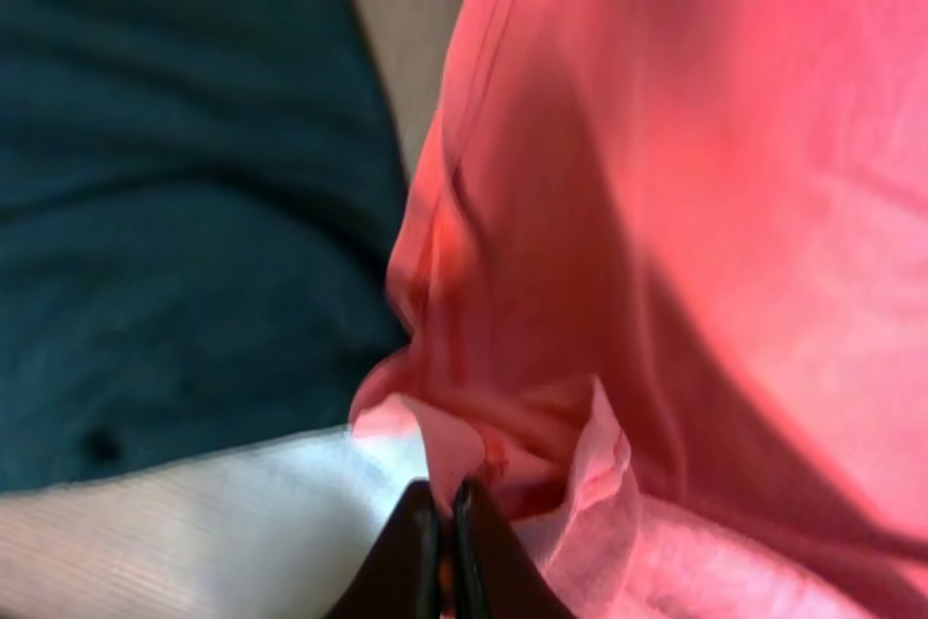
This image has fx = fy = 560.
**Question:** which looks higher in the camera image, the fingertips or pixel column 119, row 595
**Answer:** The fingertips are higher in the camera image.

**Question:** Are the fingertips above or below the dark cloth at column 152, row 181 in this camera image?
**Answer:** In the camera image, the fingertips are below the dark cloth at column 152, row 181.

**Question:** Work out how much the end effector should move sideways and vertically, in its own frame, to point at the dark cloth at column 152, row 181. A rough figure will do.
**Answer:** Go 12cm left and 2cm up.

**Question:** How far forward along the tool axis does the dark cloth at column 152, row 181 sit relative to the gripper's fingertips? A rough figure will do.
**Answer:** That'd be 15cm.

